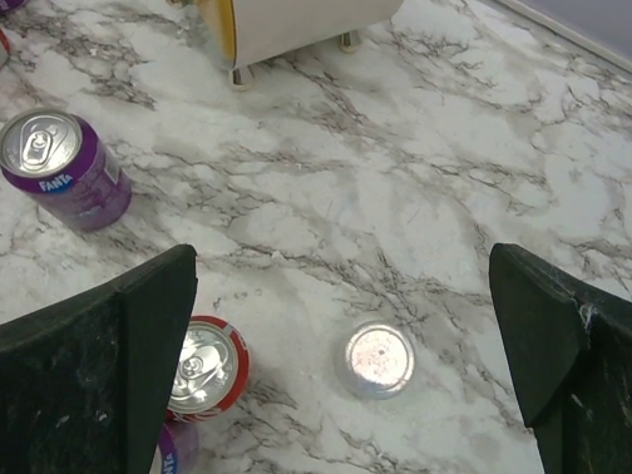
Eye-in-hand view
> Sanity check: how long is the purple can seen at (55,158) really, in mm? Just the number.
116
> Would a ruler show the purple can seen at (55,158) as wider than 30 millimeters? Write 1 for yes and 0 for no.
1
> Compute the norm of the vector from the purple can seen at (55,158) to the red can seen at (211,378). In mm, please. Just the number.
184
